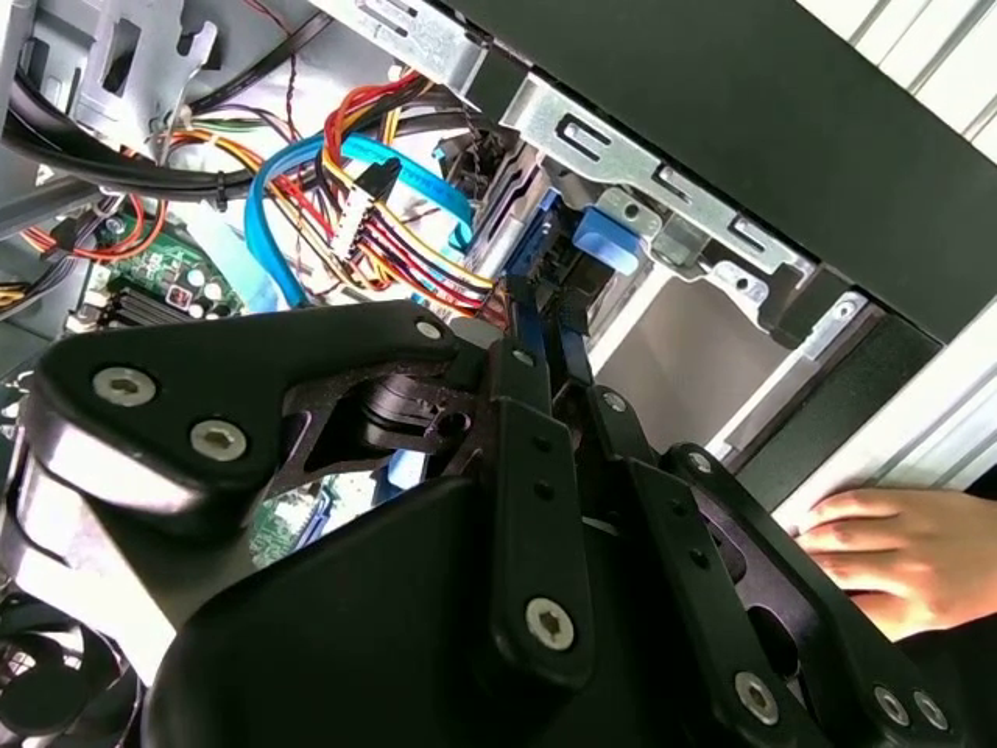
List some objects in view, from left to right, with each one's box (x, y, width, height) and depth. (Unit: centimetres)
1. black cooling fan: [0, 595, 142, 153]; 31.6 cm
2. thick black cable: [3, 78, 491, 123]; 18.5 cm
3. green circuit board: [107, 217, 134, 99]; 30.4 cm
4. thick black cable: [188, 12, 145, 103]; 26.5 cm
5. green circuit board: [249, 489, 73, 80]; 38.3 cm
6. blue flat cable: [341, 134, 133, 115]; 19.9 cm
7. blue plastic latch: [573, 207, 69, 69]; 15.1 cm

